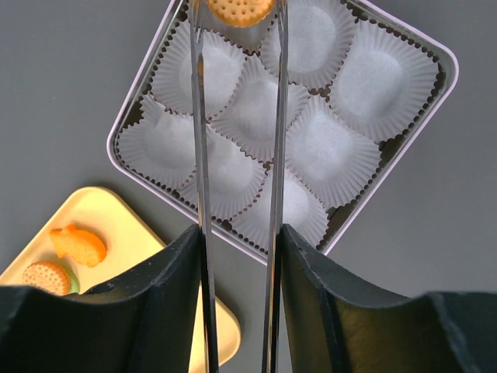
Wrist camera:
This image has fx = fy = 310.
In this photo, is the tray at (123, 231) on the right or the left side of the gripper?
Left
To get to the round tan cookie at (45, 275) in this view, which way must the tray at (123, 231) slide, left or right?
Left
